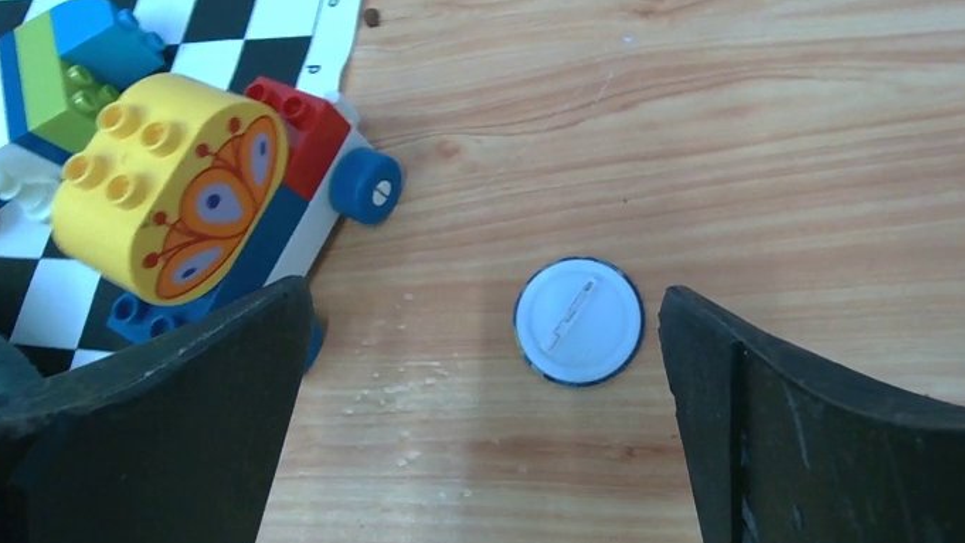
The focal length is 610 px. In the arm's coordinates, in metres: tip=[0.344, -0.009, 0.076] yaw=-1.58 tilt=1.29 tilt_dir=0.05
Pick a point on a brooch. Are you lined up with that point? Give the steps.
Brooch: pixel (577, 322)
Spot straight below the gripper: (531, 342)
Gap right in the image ≈ 0.016 m
Gap up in the image ≈ 0.006 m
Image right, in the arm's axes = (cos(yaw), sin(yaw)) = (cos(-1.58), sin(-1.58)) = (-0.009, -1.000)
Image up, in the arm's axes = (-sin(yaw), cos(yaw)) = (1.000, -0.009)
Move = gap right × image right + gap up × image up = 0.016 × (-0.009, -1.000) + 0.006 × (1.000, -0.009) = (0.006, -0.016) m
Target = tip + move = (0.344, -0.009) + (0.006, -0.016) = (0.350, -0.025) m
Distance to move = √(0.006² + (-0.016)²) = 0.017 m
Lined up (within 0.02 m)? 0.017 < 0.02, so yes
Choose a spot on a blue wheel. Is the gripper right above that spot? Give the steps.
Blue wheel: pixel (369, 185)
Spot straight below the gripper: (531, 342)
Gap right in the image ≈ -0.054 m
Gap up in the image ≈ 0.055 m
Image right, in the arm's axes = (cos(yaw), sin(yaw)) = (cos(-1.58), sin(-1.58)) = (-0.009, -1.000)
Image up, in the arm's axes = (-sin(yaw), cos(yaw)) = (1.000, -0.009)
Move = gap right × image right + gap up × image up = -0.054 × (-0.009, -1.000) + 0.055 × (1.000, -0.009) = (0.055, 0.054) m
Target = tip + move = (0.344, -0.009) + (0.055, 0.054) = (0.399, 0.045) m
Distance to move = √(0.055² + 0.054²) = 0.077 m
Lined up (within 0.02 m)? 0.077 ≥ 0.02, so no
